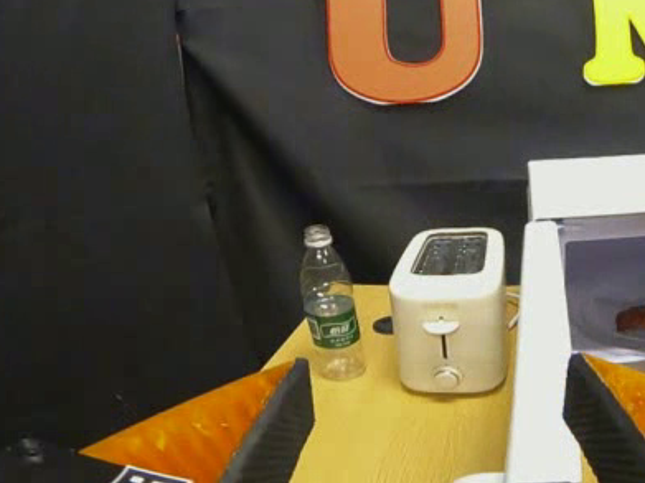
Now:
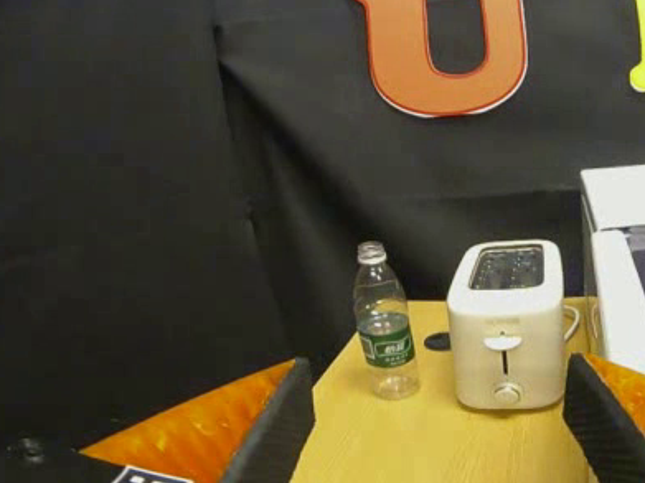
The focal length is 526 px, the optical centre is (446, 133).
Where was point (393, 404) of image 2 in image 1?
[339, 385]
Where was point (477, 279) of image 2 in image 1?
[421, 264]
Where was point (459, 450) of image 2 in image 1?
[400, 432]
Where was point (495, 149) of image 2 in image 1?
[447, 137]
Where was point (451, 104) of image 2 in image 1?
[406, 92]
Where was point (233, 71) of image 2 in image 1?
[195, 56]
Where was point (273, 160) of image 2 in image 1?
[231, 145]
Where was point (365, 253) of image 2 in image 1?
[311, 236]
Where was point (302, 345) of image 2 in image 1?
[255, 327]
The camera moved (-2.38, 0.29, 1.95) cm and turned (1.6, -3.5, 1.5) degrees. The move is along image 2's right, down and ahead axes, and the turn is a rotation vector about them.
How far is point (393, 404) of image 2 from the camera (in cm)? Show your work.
In image 1: (339, 385)
Lens distortion: too large to triangulate
Depth by eye ≈ 52.2 cm
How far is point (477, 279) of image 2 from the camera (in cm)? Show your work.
In image 1: (421, 264)
Lens distortion: too large to triangulate
Depth by eye ≈ 54.3 cm
